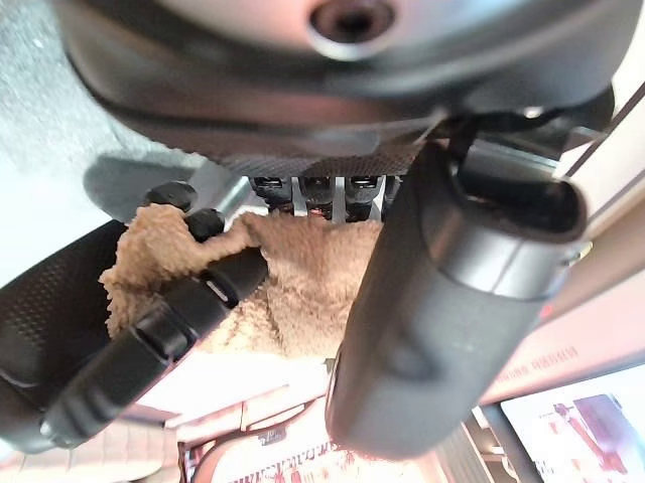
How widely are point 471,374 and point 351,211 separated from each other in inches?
3.40

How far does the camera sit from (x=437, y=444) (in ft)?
0.288

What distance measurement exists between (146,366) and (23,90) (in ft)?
2.293

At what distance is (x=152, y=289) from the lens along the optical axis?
0.142m

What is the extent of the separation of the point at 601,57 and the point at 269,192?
10.9cm

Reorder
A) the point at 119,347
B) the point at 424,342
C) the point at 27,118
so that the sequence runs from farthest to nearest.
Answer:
the point at 27,118, the point at 119,347, the point at 424,342

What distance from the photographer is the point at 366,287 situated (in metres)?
0.080

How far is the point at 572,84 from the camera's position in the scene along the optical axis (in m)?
0.046

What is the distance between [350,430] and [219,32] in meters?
0.100

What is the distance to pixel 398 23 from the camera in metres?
0.039

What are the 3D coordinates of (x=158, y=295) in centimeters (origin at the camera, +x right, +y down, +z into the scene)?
(-7.8, 1.8, 13.3)

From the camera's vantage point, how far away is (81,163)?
0.649 meters

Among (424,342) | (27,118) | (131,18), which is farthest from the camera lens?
(27,118)

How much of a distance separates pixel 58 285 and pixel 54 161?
672mm

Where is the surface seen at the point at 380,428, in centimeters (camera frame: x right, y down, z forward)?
(1.2, 4.9, 8.6)

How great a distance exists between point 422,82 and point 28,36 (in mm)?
727

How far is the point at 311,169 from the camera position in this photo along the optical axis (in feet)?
0.325

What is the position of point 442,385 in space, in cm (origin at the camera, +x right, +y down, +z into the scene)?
(2.4, 3.0, 7.0)

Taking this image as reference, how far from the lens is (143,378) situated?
0.131 metres

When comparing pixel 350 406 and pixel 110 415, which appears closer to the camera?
pixel 350 406

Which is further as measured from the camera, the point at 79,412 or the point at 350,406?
the point at 79,412

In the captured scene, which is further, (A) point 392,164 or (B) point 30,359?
(B) point 30,359

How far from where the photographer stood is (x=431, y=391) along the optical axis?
7.2 centimetres
